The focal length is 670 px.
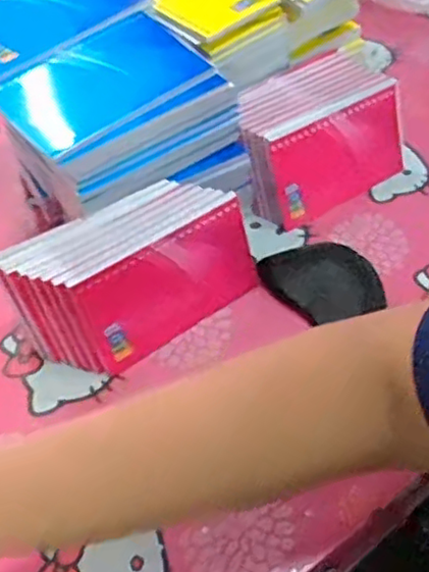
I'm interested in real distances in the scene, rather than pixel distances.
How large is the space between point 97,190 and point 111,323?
0.292 feet

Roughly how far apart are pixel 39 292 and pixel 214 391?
185mm

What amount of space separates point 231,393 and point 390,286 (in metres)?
0.255

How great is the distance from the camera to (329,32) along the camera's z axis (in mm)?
566

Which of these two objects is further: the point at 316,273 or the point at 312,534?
the point at 316,273

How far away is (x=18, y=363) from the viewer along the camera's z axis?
0.484 meters

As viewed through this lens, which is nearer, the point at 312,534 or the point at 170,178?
the point at 312,534

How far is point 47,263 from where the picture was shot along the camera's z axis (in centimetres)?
43.9

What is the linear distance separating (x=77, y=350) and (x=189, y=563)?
15.8cm

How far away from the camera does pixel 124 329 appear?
0.464m

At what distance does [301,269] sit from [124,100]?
0.174 metres

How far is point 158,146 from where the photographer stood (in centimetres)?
45.8

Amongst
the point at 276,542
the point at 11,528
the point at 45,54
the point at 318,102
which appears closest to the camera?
the point at 11,528

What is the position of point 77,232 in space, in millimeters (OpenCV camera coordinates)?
(-91, -35, 453)

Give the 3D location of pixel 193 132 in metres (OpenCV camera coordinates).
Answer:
(-0.015, -0.107, 0.469)

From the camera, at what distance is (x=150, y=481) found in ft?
0.946

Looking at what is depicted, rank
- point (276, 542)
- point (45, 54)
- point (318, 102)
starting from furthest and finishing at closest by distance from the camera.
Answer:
1. point (318, 102)
2. point (45, 54)
3. point (276, 542)

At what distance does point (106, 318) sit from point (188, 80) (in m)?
0.168

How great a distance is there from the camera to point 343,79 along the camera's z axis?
0.551 m

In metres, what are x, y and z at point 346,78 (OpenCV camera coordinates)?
(0.110, -0.173, 0.551)

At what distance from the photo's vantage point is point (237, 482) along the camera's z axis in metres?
0.297

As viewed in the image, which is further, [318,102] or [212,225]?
[318,102]

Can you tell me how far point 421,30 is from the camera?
714 millimetres
